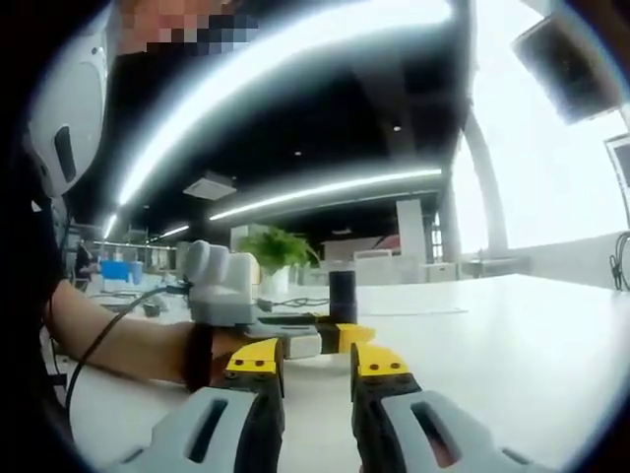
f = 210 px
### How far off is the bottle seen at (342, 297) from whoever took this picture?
about 22.7 cm

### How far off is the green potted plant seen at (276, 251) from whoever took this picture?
about 88.8 cm

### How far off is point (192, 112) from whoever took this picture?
about 182.9 cm

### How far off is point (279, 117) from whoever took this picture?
about 227.2 cm

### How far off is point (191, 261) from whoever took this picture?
about 16.2 cm

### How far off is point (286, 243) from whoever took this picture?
about 90.6 cm

